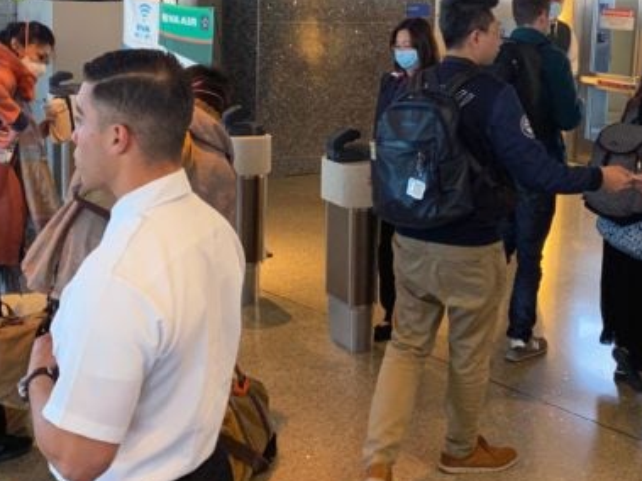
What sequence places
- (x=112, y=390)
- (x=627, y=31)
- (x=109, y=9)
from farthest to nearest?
(x=627, y=31) > (x=109, y=9) > (x=112, y=390)

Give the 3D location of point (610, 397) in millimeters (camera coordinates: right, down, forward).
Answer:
(1251, 678, 4871)

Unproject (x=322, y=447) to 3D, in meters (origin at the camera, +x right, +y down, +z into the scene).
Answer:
(0.01, 0.78, 4.31)

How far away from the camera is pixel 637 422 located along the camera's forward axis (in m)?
4.60

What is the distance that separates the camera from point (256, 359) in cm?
528

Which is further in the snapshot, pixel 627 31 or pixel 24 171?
pixel 627 31

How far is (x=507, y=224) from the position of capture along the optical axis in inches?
209

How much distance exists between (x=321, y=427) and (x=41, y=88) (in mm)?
4597

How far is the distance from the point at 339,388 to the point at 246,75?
5.15 metres

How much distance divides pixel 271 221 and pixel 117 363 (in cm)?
653

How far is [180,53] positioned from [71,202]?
3.43m

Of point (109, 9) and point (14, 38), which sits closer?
point (14, 38)

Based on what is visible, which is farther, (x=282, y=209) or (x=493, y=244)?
(x=282, y=209)

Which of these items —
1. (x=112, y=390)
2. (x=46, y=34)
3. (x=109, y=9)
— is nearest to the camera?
(x=112, y=390)

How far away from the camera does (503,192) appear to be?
3.64m

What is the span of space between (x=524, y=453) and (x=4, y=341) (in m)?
1.95

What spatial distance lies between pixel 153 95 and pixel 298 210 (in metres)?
6.70

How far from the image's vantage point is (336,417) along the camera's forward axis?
4.60 meters

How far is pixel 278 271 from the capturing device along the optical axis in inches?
270

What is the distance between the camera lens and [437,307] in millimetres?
3796

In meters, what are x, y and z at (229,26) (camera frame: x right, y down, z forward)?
(-0.78, -1.82, 9.68)

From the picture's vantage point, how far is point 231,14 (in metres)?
9.63

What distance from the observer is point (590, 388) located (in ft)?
16.3
